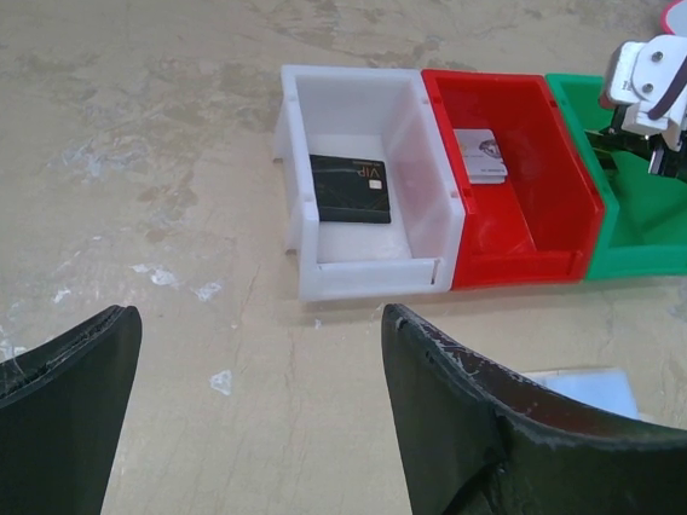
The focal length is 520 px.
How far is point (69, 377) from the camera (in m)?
0.10
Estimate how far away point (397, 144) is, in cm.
45.9
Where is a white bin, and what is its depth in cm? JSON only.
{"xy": [354, 115], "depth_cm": 45.9}
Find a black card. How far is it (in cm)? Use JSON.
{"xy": [351, 185], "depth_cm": 45.6}
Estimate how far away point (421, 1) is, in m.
0.61
